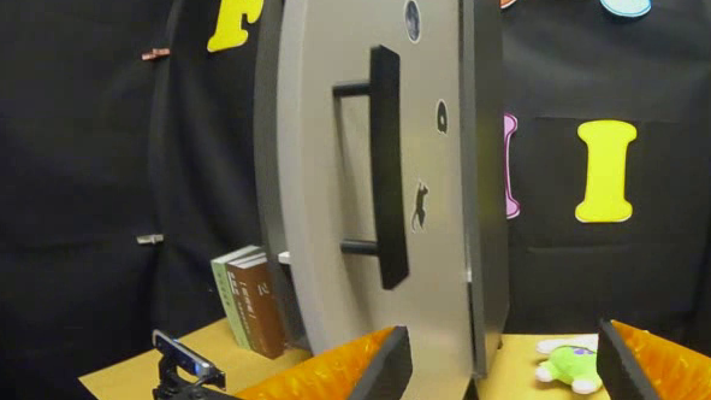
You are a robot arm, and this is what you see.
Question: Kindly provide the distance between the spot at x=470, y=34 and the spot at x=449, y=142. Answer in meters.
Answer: 0.170

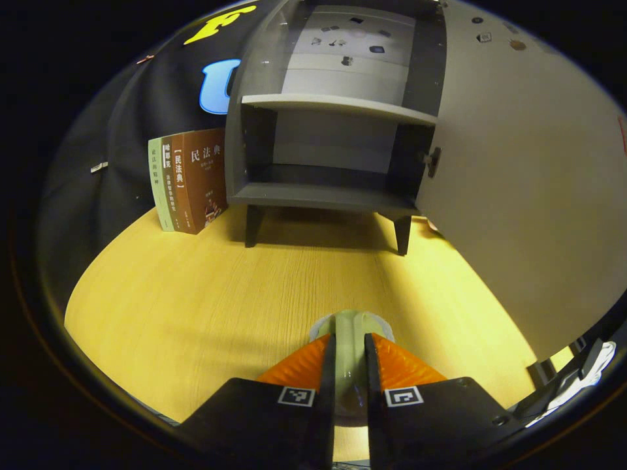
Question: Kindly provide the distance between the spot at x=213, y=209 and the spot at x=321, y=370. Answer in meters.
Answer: 0.508

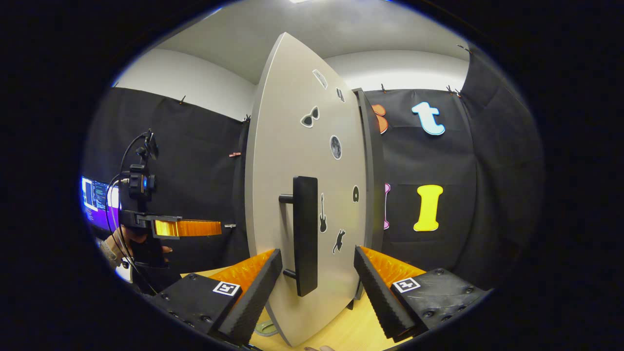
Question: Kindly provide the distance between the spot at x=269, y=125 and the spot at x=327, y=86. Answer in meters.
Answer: 0.203

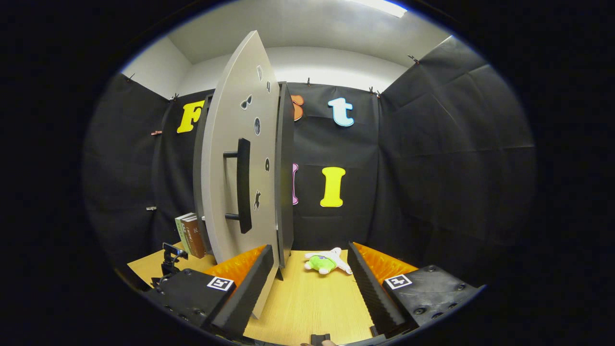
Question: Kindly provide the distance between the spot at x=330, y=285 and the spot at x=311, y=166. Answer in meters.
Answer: 0.748

